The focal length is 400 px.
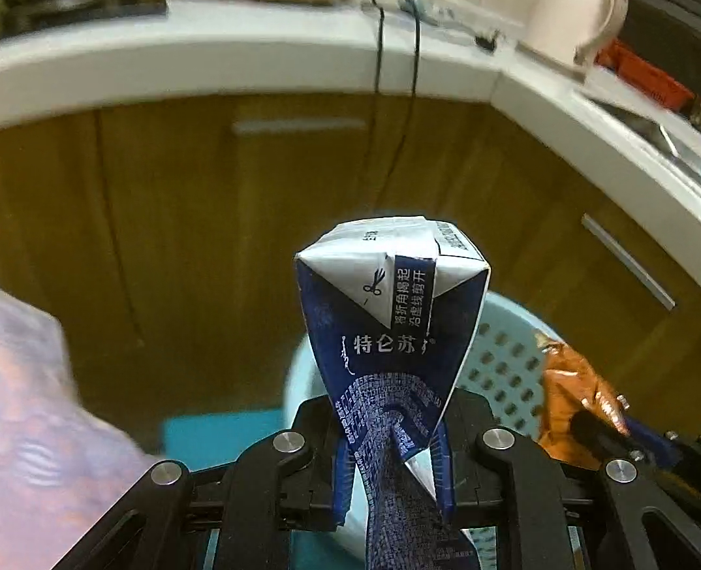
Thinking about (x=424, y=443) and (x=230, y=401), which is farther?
(x=230, y=401)

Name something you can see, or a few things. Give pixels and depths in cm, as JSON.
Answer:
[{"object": "kettle", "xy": [579, 9], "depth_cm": 50.3}, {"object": "basket", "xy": [500, 355], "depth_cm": 38.5}, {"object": "wrapper", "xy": [576, 394], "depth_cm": 18.6}]

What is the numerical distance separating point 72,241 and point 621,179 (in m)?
0.562

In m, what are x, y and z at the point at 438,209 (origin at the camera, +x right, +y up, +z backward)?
(0.134, 0.115, -0.596)

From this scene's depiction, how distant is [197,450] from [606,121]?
65.1 centimetres

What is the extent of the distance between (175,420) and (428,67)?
51.9 cm

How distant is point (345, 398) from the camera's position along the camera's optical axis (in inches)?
3.30

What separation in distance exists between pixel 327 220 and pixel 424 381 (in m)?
0.439

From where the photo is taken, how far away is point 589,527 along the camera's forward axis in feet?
0.196

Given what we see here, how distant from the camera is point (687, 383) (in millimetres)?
302

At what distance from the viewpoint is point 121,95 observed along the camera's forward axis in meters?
0.258

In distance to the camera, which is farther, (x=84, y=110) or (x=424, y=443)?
(x=84, y=110)

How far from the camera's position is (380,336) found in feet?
0.251

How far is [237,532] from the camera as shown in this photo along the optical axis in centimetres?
5.7

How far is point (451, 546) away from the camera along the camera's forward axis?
8.4 centimetres

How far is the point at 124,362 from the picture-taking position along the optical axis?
502mm

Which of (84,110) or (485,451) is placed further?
(84,110)

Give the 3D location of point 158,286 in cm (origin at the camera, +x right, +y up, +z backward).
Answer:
(-23.1, -0.4, -44.5)
